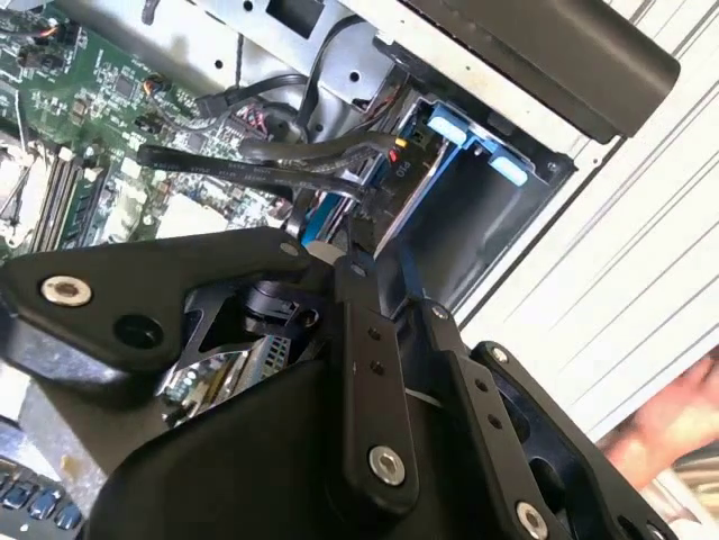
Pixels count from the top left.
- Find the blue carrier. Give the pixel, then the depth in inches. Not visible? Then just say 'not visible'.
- 461,134, 7 inches
